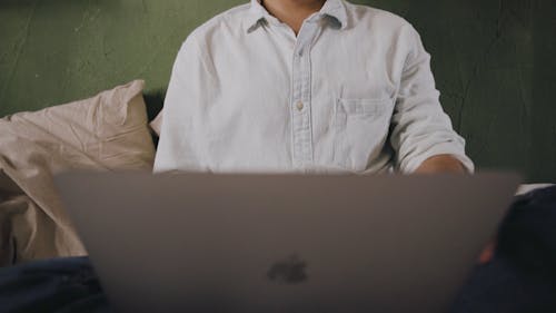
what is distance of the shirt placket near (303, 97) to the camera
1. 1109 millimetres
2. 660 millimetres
1
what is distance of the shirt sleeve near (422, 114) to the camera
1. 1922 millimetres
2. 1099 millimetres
2
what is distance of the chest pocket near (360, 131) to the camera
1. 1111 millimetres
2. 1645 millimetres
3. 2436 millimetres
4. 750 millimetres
1
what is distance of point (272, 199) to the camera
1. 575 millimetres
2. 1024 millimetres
1
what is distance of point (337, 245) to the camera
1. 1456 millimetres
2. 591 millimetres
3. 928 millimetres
2
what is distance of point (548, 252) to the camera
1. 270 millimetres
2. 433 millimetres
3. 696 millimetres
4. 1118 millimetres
3
